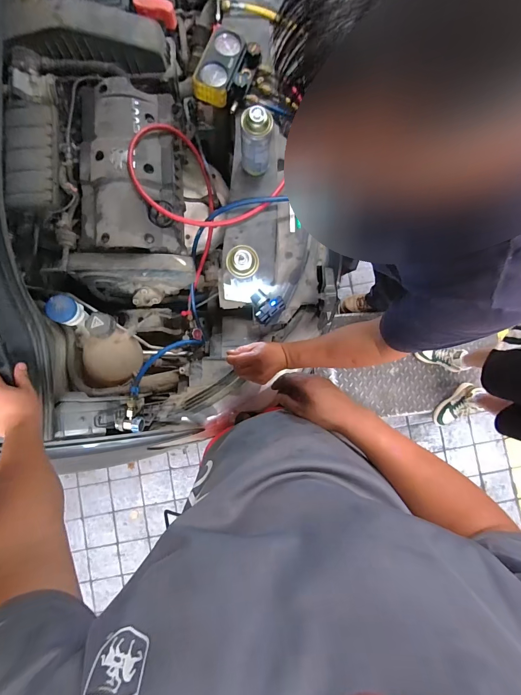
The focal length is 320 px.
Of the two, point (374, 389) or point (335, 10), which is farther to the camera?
point (374, 389)

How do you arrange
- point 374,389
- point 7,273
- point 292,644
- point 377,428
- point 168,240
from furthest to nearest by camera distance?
point 374,389 → point 168,240 → point 7,273 → point 377,428 → point 292,644

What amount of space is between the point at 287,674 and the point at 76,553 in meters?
1.819

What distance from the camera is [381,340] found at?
1.961 ft

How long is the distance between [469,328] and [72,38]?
983 millimetres

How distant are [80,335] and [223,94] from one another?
0.644 m

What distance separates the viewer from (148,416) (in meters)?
0.707

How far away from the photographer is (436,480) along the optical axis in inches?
16.02

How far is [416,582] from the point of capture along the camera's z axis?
0.222 m

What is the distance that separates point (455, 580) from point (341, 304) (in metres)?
1.478

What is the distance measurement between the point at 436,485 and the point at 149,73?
1.036m

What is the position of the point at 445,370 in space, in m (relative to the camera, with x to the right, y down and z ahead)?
(0.914, 0.113, 1.560)

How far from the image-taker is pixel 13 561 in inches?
12.48

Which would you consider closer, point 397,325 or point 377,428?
point 377,428

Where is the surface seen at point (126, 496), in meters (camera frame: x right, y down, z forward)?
(-0.667, 0.739, 1.568)

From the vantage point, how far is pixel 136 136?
27.70 inches

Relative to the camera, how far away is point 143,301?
0.834m

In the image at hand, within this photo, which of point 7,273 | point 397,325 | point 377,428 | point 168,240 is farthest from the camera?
point 168,240

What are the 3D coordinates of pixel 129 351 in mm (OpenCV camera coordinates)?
(-299, 9, 719)

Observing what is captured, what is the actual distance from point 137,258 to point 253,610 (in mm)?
669

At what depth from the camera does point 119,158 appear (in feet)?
2.261

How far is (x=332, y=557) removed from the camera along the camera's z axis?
255mm

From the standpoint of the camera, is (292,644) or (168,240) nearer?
(292,644)
